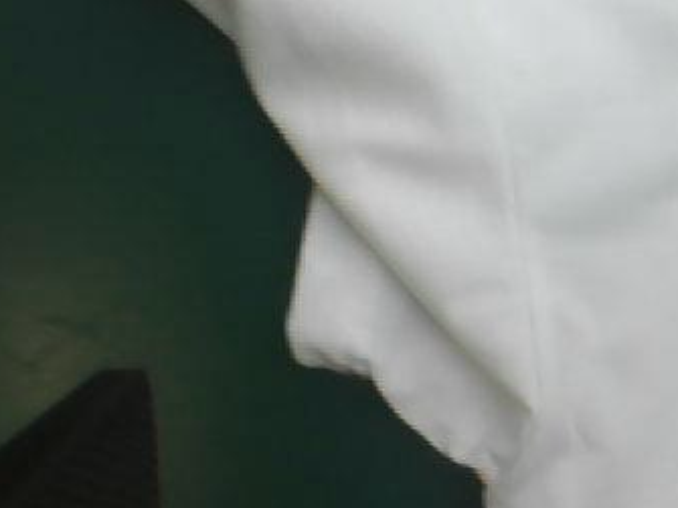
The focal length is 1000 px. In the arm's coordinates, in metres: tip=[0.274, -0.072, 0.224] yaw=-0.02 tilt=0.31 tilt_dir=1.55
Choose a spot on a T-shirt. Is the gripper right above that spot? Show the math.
T-shirt: at (660, 53)
Where the gripper would land: (431, 265)
Offset right in the picture ≈ 0.061 m
Offset up in the picture ≈ 0.054 m
Picture right, in the arm's axes = (cos(yaw), sin(yaw)) = (cos(-0.02), sin(-0.02)) = (1.000, -0.020)
Picture up, in the arm's axes = (-sin(yaw), cos(yaw)) = (0.020, 1.000)
Move = offset right × picture right + offset up × picture up = 0.061 × (1.000, -0.020) + 0.054 × (0.020, 1.000) = (0.062, 0.053) m
Goal = tip + move = (0.274, -0.072) + (0.062, 0.053) = (0.336, -0.019) m
Distance to move = √(0.062² + 0.053²) = 0.082 m
Lined up (within 0.02 m)? 0.082 ≥ 0.02, so no
